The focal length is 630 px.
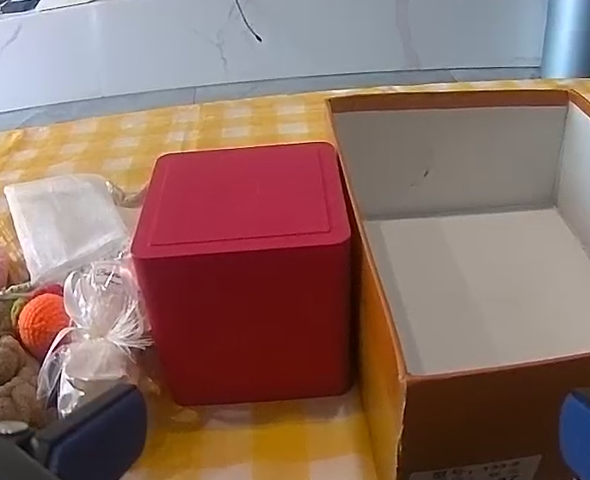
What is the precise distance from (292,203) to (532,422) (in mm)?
176

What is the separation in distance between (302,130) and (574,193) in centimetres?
31.0

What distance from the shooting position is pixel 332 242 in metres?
0.330

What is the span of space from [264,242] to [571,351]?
228 millimetres

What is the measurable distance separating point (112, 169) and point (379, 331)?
1.457ft

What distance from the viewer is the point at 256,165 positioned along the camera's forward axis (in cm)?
40.2

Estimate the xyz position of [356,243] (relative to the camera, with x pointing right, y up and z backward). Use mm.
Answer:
(33, -2, -346)

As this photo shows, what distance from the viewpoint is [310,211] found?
1.163 feet

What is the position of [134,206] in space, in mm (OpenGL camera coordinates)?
(-139, 29, -548)

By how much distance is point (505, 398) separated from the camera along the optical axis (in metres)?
0.259

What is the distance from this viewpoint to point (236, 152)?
41.9 centimetres

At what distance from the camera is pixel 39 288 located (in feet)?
1.376

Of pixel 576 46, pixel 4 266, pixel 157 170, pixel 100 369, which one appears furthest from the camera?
pixel 576 46

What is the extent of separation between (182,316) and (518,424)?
185 millimetres

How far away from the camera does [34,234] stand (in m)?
0.460

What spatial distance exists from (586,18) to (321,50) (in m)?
0.796

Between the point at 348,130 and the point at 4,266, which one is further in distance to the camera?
the point at 348,130

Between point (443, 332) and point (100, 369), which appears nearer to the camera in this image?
point (100, 369)

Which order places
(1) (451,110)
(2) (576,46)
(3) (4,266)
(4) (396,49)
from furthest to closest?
(4) (396,49), (2) (576,46), (1) (451,110), (3) (4,266)

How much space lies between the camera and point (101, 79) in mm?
1876

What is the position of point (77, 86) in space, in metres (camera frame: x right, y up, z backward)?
(-0.675, 0.468, -1.879)

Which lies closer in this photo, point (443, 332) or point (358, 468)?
point (358, 468)

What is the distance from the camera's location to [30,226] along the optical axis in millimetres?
468
